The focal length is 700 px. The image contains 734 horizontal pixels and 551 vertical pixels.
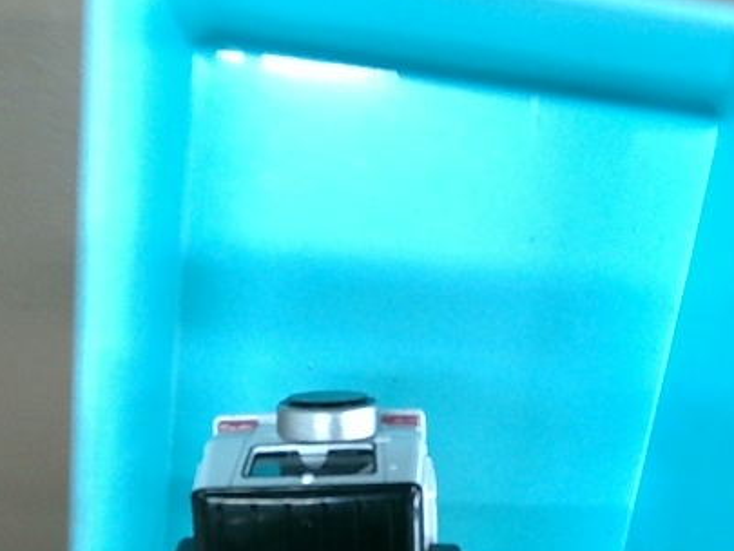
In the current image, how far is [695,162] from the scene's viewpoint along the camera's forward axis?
0.302m

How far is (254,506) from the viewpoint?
12.9 cm

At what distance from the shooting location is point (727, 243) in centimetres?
28.6

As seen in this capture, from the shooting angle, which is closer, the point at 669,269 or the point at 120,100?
the point at 120,100

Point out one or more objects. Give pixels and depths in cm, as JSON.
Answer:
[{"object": "turquoise bin", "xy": [133, 252], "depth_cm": 22.0}, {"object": "white jeep toy", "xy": [312, 488], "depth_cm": 13.0}]

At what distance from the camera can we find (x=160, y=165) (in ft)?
0.787

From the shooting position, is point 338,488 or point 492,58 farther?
point 492,58

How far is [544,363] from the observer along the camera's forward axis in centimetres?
31.0

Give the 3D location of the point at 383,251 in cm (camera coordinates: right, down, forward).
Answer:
(0.7, -1.0, 29.5)

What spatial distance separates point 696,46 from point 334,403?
6.27 inches

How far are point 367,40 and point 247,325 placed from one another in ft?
0.399

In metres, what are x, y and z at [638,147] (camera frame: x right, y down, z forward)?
(0.114, -0.053, 0.298)

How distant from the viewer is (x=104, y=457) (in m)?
0.209

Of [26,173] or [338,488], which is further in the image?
[26,173]

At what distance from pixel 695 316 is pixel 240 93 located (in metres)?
0.212

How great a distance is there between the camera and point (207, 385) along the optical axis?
29.6 centimetres

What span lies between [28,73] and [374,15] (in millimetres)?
140

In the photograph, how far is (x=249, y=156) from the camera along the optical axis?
0.282 meters
